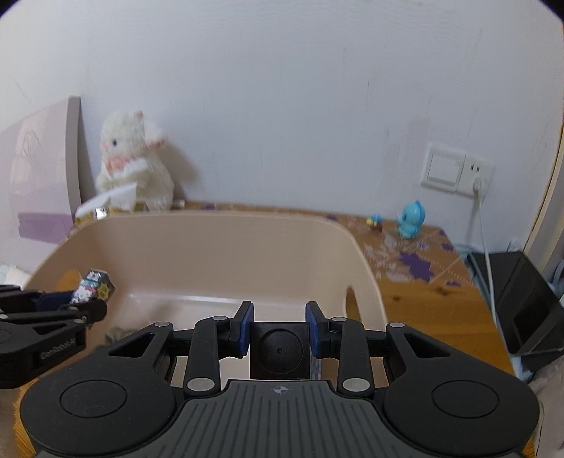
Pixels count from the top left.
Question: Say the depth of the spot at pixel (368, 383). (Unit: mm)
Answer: About 58 mm.

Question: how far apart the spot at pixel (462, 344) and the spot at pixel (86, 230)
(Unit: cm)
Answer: About 46.9 cm.

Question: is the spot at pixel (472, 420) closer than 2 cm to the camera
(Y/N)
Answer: N.

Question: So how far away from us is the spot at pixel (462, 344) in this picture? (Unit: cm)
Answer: About 25.7 cm.

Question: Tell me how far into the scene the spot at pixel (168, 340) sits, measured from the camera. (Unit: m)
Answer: About 0.081 m.

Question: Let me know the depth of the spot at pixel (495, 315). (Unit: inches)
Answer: About 13.1 in.

